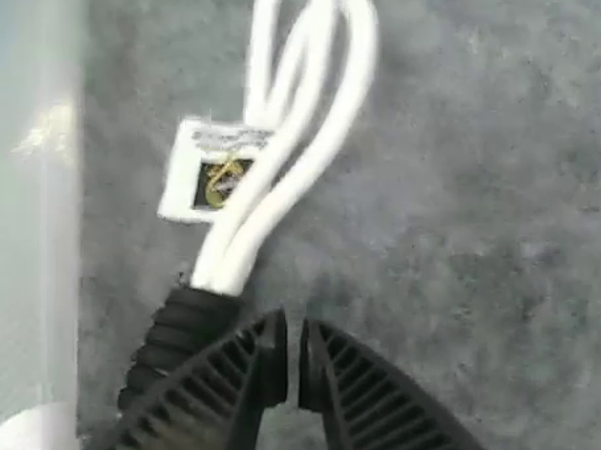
Compared with the spot at x=357, y=380, the spot at x=147, y=103 is farther from the lens by 59 mm.
The distance between the lens and the spot at x=190, y=5 is 173 mm.
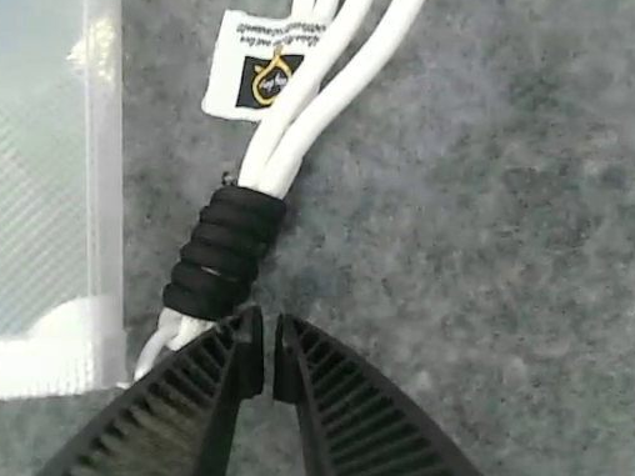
The distance between the lens and the spot at x=536, y=422 is 140 mm.
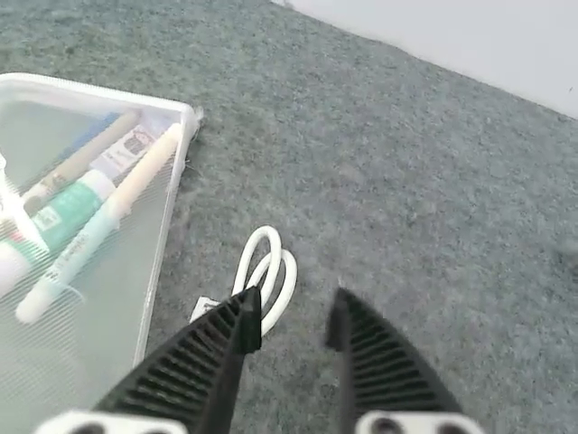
The distance between the lens and the spot at x=187, y=184 is 256 mm.
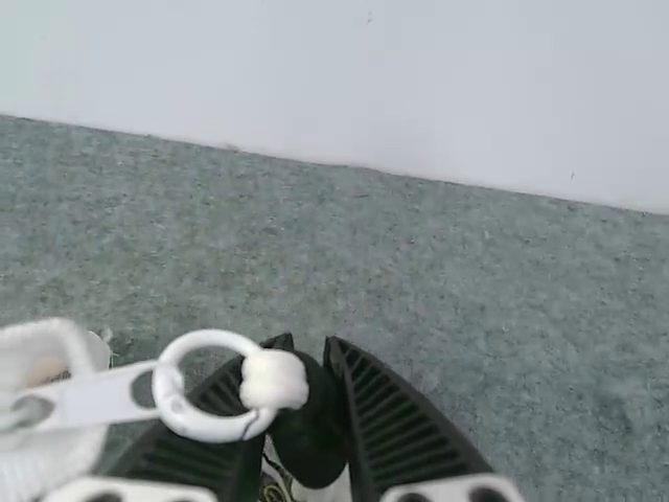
The distance between the lens and the spot at x=629, y=377 is 308 mm.
